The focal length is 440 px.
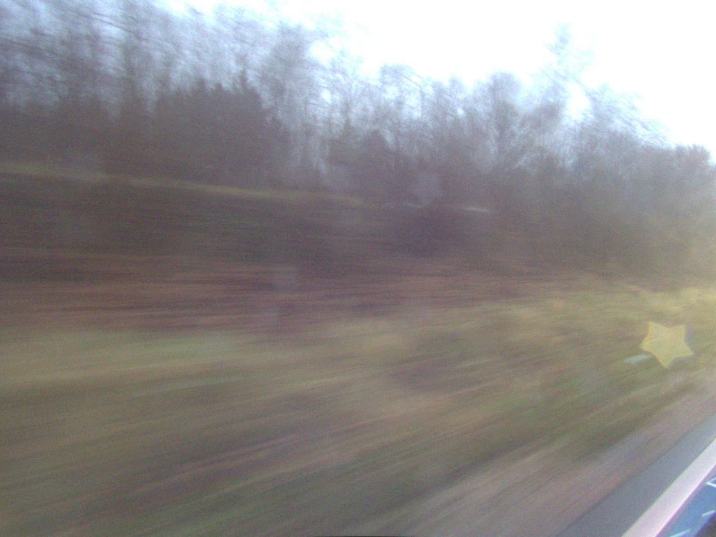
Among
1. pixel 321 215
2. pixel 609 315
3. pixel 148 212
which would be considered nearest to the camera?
pixel 148 212

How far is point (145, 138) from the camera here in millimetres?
5311

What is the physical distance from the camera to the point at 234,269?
237 inches

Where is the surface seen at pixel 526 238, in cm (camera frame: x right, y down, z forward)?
(473, -82, 1236)

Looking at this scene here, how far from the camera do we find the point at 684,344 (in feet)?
28.1

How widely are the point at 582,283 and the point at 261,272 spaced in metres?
9.35

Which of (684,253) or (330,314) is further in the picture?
(684,253)

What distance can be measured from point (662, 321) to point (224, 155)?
1137 cm

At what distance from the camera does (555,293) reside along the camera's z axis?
10080 millimetres

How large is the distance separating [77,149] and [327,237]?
3723mm

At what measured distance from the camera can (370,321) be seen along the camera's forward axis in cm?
603

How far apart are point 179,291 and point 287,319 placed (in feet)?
4.34

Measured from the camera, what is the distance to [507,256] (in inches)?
433

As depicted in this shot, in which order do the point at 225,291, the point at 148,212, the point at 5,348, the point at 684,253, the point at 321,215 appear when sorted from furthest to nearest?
1. the point at 684,253
2. the point at 321,215
3. the point at 225,291
4. the point at 148,212
5. the point at 5,348

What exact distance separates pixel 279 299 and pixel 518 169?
828 centimetres

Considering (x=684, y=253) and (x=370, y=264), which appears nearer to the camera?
(x=370, y=264)

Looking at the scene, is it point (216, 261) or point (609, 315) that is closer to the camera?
point (216, 261)

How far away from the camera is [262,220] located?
6822 millimetres

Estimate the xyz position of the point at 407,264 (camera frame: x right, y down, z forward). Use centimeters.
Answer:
(93, -8, 835)

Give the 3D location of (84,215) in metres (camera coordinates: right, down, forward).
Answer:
(-3.08, -0.57, 5.04)

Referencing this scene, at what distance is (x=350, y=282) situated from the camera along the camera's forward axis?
23.5 feet

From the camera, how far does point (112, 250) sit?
206 inches

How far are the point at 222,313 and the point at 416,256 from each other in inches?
166
